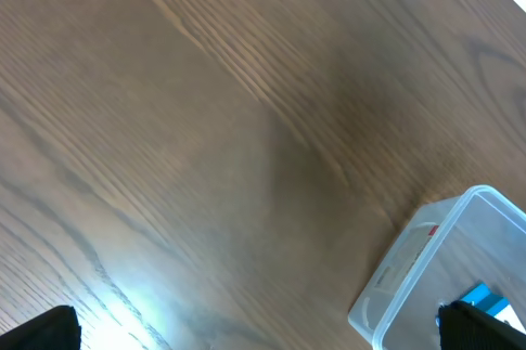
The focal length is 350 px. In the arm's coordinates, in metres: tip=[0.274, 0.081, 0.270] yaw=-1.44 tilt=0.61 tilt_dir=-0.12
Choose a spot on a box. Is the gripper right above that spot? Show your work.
Box: pixel (486, 297)
Where the gripper would land: (223, 262)
Offset right in the image: about 0.303 m
Offset up in the image: about -0.039 m
Image right, in the arm's axes = (cos(yaw), sin(yaw)) = (cos(-1.44), sin(-1.44)) = (0.130, -0.991)
Image up, in the arm's axes = (-sin(yaw), cos(yaw)) = (0.991, 0.130)
Move = offset right * image right + offset up * image up = 0.303 * (0.130, -0.991) + (-0.039) * (0.991, 0.130) = (0.001, -0.305) m
Target = tip + move = (0.274, 0.081) + (0.001, -0.305) = (0.275, -0.224) m
Distance to move = sqrt(0.001^2 + (-0.305)^2) = 0.305 m
Lined up (within 0.02 m)? 0.305 >= 0.02, so no
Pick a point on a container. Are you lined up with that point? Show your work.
Container: pixel (410, 284)
Where the gripper would land: (223, 262)
Offset right in the image: about 0.154 m
Offset up in the image: about -0.013 m
Image right, in the arm's axes = (cos(yaw), sin(yaw)) = (cos(-1.44), sin(-1.44)) = (0.130, -0.991)
Image up, in the arm's axes = (-sin(yaw), cos(yaw)) = (0.991, 0.130)
Move = offset right * image right + offset up * image up = 0.154 * (0.130, -0.991) + (-0.013) * (0.991, 0.130) = (0.007, -0.154) m
Target = tip + move = (0.274, 0.081) + (0.007, -0.154) = (0.281, -0.073) m
Distance to move = sqrt(0.007^2 + (-0.154)^2) = 0.154 m
Lined up (within 0.02 m)? 0.154 >= 0.02, so no
